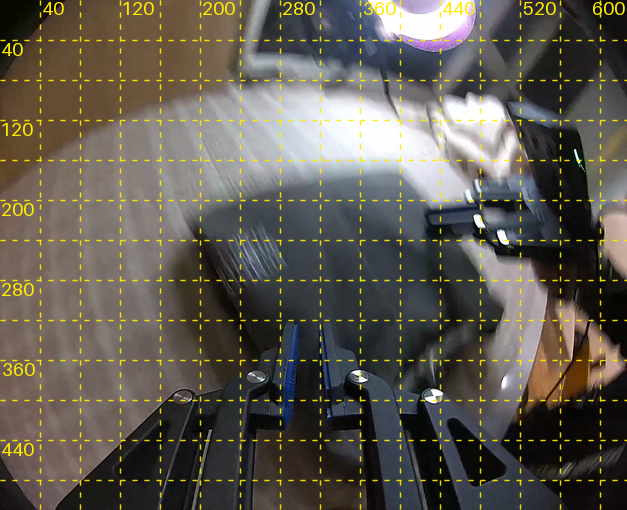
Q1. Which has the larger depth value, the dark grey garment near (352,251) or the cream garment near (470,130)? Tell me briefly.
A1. The cream garment, I'd say.

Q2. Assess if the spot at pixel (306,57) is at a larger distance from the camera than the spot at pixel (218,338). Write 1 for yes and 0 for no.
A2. 1

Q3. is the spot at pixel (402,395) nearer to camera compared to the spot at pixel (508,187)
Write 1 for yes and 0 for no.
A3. 1

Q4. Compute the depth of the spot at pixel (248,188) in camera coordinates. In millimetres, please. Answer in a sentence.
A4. The spot at pixel (248,188) sits about 207 millimeters away.

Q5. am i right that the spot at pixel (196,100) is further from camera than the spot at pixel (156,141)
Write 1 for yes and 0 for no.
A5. 1

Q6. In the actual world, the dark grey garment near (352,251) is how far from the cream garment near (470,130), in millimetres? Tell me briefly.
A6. Looks like 476 millimeters.

